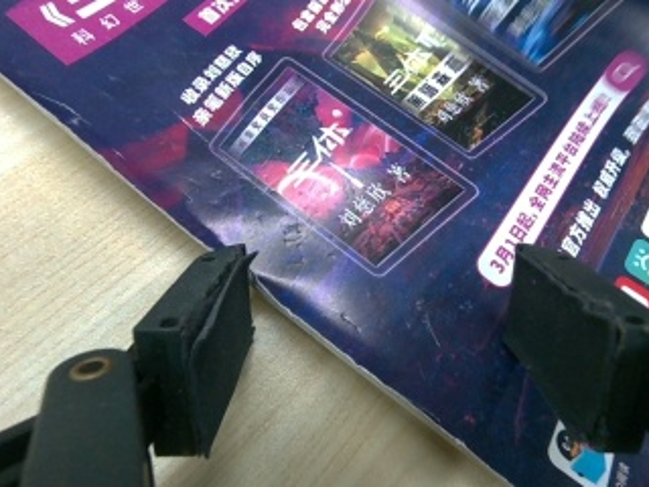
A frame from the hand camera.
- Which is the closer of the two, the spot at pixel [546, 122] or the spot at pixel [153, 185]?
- The spot at pixel [153, 185].
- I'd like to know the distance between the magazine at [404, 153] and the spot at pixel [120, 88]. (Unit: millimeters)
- 71mm.
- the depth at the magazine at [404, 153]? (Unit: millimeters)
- 112mm.
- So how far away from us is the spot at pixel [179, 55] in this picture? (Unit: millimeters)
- 117mm.
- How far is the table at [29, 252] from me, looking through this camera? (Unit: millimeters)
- 111mm.
